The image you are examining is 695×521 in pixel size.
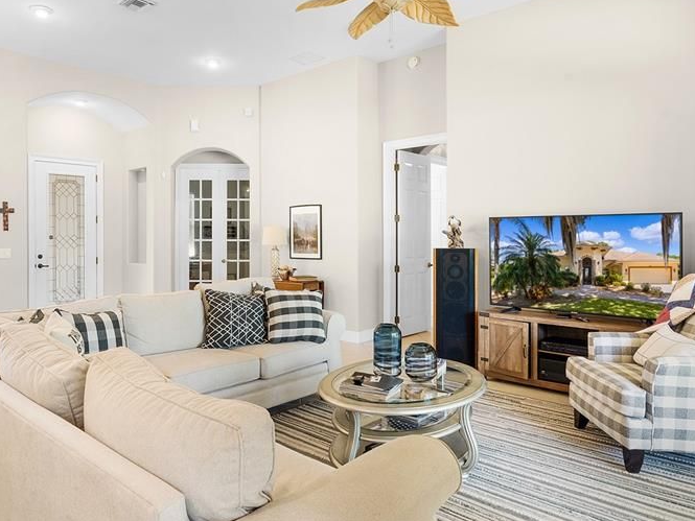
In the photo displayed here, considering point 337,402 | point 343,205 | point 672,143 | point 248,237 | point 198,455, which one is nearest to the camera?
point 198,455

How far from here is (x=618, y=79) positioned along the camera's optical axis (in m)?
4.25

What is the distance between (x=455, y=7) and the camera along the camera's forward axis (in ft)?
15.3

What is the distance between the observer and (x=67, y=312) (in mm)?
2962

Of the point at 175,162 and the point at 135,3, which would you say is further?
the point at 175,162

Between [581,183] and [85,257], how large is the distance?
19.7 feet

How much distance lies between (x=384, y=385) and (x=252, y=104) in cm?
504

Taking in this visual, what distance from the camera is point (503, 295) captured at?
15.1 ft

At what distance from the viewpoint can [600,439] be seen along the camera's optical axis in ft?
10.9

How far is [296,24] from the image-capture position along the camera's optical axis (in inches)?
189

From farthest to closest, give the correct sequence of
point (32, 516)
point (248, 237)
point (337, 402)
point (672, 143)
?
1. point (248, 237)
2. point (672, 143)
3. point (337, 402)
4. point (32, 516)

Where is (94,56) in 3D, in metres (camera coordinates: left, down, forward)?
(2.82, -2.27, 5.35)

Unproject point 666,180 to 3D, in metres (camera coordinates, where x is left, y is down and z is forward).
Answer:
(-2.30, -0.60, 4.11)

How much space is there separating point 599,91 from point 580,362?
2.26 meters

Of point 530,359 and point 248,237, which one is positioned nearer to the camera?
point 530,359

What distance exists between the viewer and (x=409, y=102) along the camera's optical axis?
19.4ft

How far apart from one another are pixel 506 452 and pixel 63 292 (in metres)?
5.93

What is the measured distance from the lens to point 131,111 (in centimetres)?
634

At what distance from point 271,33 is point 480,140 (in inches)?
89.2

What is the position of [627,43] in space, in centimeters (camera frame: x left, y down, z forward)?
(-211, -167, 422)

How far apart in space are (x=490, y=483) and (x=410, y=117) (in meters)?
4.24

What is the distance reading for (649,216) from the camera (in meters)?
3.98

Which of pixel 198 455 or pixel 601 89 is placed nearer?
pixel 198 455
